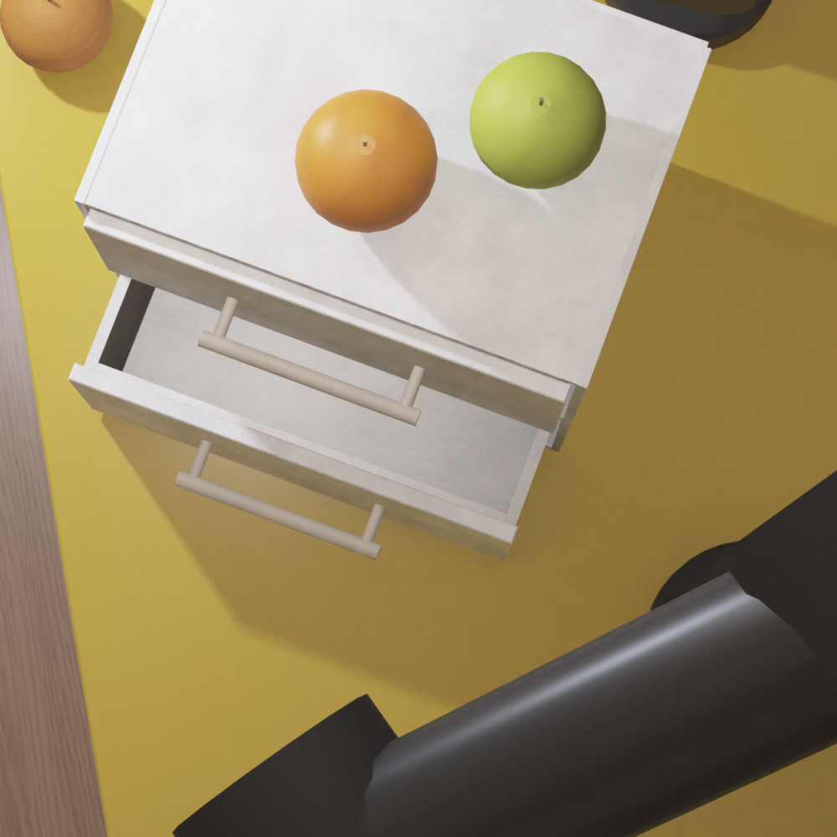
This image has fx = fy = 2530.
Q: Need depth of the surface at [379, 521] from the camera. No need to be exact.
A: 1.7 m
Q: Could you check if the surface at [457, 802] is closer to the camera than 2 m? Reply YES or NO.
A: YES
Q: Along the viewing direction, how far away is the surface at [198, 311]? No need to be exact.
A: 1.8 m
Q: Is the surface at [540, 95] nearer than 1 m to the camera or not? Reply YES or NO.
A: NO
Q: I want to know how far the surface at [369, 240] is from the camera. No need to be exact.
A: 1.5 m
Q: The surface at [411, 504] — depth? No need to be exact.
A: 1.6 m
